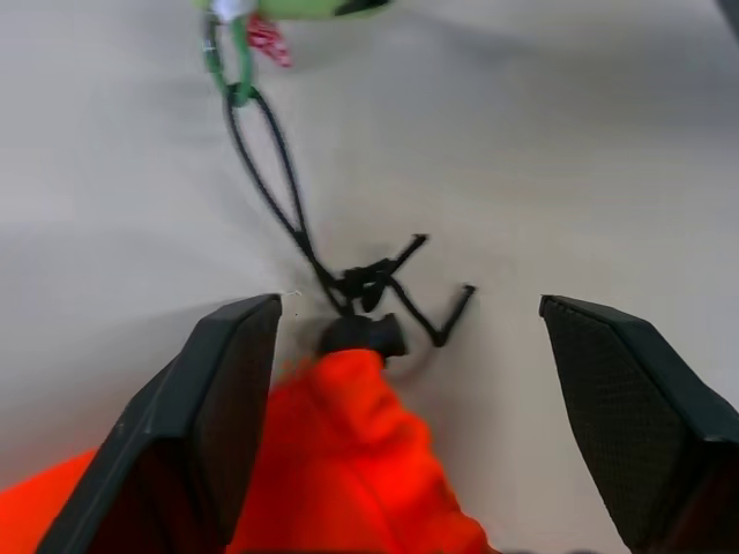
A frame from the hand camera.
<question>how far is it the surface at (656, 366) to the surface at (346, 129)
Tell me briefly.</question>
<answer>Around 106 mm, point to point.</answer>
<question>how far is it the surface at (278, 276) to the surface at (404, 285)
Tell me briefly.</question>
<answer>Around 33 mm, point to point.</answer>
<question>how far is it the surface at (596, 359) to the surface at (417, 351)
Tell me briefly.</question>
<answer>Around 47 mm, point to point.</answer>
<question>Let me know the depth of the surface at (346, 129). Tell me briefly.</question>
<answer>140 mm from the camera.</answer>
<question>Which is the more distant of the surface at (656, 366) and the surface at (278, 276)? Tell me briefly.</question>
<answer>It's the surface at (278, 276).</answer>
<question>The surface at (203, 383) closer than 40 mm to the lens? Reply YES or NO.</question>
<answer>NO</answer>
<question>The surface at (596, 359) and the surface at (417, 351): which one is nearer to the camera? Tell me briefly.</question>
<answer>The surface at (596, 359) is the nearer one.</answer>
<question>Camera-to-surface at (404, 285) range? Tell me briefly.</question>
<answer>Its depth is about 124 mm.</answer>
